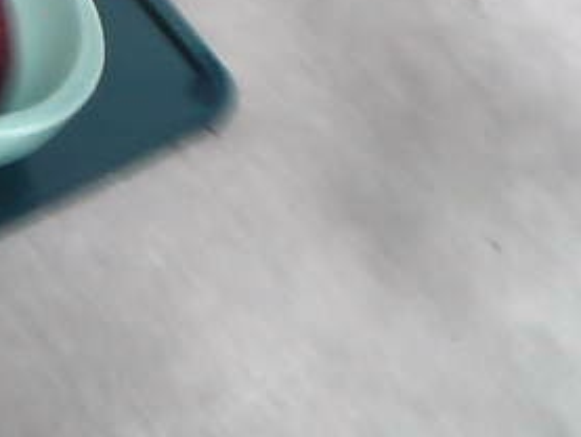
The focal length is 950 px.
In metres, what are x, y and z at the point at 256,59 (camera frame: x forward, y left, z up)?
(0.509, 0.018, 0.083)

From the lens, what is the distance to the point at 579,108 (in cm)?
63.8

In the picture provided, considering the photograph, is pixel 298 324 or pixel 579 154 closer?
pixel 298 324

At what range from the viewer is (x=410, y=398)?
43.3cm

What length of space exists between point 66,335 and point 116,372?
0.025 metres

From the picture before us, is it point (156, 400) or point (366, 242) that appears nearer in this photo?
point (156, 400)

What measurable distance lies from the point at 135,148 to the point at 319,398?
13.9cm

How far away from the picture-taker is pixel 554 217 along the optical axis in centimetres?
56.2

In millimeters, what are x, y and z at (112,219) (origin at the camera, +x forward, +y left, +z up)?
(406, 76, 0)

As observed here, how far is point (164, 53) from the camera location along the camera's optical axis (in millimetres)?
475

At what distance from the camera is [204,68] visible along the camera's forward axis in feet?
1.568

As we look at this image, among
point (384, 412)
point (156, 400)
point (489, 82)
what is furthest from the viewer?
point (489, 82)

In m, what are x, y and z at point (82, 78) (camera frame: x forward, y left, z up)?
(0.365, 0.079, 0.053)

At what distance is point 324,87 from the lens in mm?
524

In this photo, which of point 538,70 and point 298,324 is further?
point 538,70

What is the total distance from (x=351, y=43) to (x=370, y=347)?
198 mm

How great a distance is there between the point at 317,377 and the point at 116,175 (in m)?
0.126

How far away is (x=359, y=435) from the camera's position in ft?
1.334

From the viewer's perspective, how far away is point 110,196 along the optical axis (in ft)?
1.350

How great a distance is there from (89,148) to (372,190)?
15.3 centimetres

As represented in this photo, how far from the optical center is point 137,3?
19.13 inches

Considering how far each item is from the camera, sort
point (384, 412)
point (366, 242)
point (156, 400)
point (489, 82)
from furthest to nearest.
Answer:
1. point (489, 82)
2. point (366, 242)
3. point (384, 412)
4. point (156, 400)

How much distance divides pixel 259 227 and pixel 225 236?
2.0 cm
